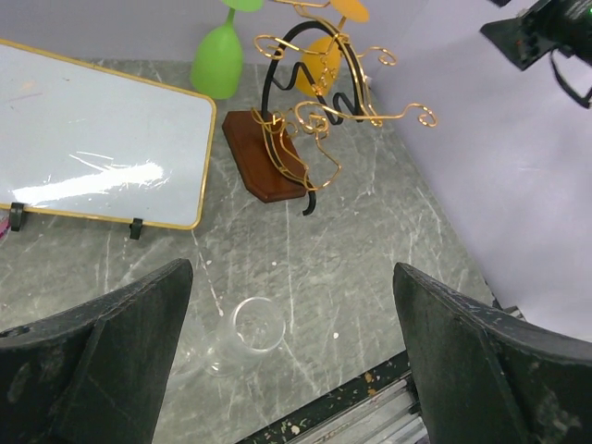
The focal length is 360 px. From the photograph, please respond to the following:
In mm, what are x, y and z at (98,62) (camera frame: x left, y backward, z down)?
(369, -673, -304)

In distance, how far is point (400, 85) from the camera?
96.6 cm

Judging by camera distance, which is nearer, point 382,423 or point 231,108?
point 382,423

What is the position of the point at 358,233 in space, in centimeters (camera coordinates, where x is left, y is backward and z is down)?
(-12.8, -73.4, 1.8)

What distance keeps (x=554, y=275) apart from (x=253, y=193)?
0.636 metres

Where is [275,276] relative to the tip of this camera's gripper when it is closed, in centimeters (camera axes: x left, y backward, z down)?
(3.5, -46.5, 6.9)

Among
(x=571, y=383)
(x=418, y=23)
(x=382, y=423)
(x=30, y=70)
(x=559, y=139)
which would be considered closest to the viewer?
(x=571, y=383)

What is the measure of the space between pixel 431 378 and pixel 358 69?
46.0cm

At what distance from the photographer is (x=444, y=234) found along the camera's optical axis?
84.1 centimetres

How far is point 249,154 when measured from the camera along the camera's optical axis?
2.272 ft

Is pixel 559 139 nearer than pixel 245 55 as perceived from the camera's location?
Yes

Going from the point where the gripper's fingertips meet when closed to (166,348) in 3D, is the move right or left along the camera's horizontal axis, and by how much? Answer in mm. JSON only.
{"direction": "left", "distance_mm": 45}

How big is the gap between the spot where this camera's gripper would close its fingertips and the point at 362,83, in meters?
0.406

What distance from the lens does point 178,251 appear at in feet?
1.862

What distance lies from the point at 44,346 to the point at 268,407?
20.18 inches

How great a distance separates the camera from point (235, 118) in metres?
0.721

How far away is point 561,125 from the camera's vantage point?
2.222 feet

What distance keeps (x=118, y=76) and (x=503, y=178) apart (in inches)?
30.18

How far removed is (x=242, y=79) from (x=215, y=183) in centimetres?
29.9

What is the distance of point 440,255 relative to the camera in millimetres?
803

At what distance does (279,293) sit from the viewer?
23.75 inches

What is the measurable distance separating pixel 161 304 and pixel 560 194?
2.679 feet

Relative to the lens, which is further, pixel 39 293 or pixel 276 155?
pixel 276 155

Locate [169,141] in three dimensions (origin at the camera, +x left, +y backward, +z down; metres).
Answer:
(0.189, -0.544, -0.126)

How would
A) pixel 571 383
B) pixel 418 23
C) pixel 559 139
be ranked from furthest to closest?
pixel 418 23 > pixel 559 139 > pixel 571 383

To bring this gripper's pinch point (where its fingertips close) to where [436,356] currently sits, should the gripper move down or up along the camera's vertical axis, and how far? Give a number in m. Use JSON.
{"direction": "down", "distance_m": 0.019}

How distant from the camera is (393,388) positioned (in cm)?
60.9
